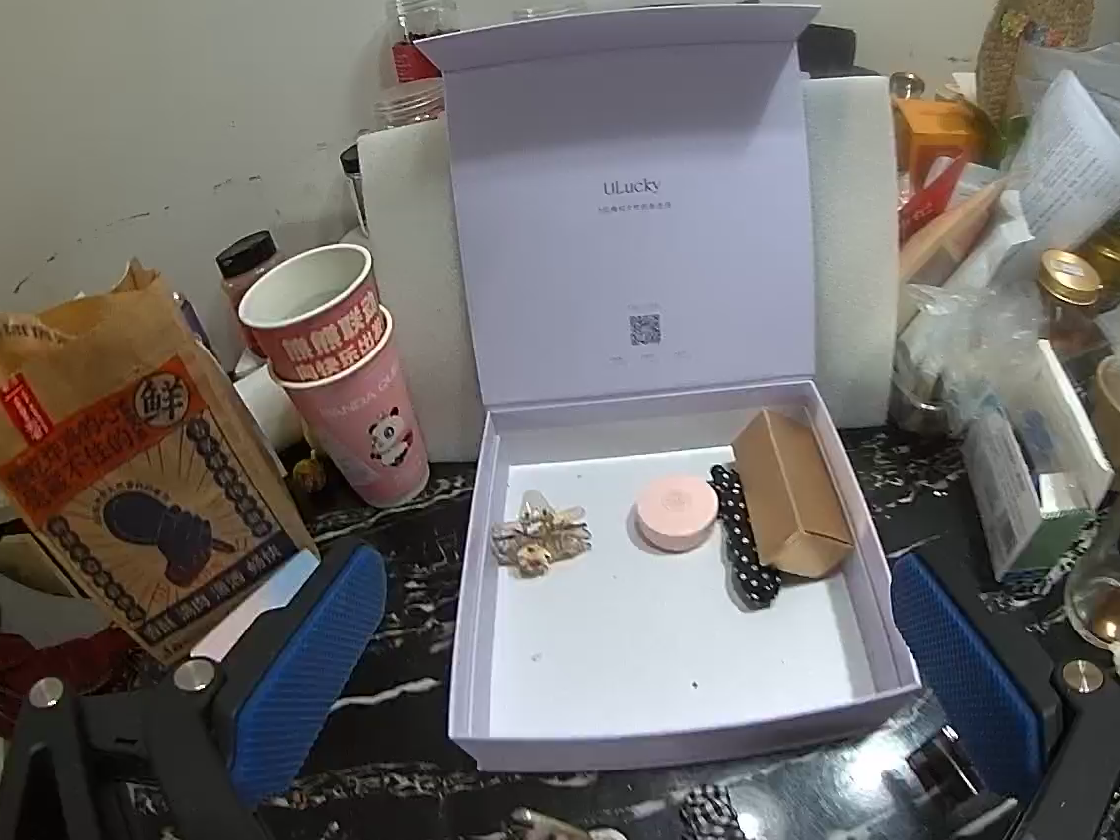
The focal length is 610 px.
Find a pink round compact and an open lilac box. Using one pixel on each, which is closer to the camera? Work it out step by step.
Pink round compact: at (673, 510), depth ≈ 37.1 cm
Open lilac box: at (869, 571), depth ≈ 30.8 cm
Comparison: 30.8 < 37.1
Closer: open lilac box
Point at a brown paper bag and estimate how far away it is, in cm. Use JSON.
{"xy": [126, 480], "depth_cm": 25.0}
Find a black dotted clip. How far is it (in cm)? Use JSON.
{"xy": [743, 541], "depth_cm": 34.9}
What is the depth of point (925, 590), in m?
0.092
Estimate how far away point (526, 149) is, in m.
0.355
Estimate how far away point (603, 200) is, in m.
0.365
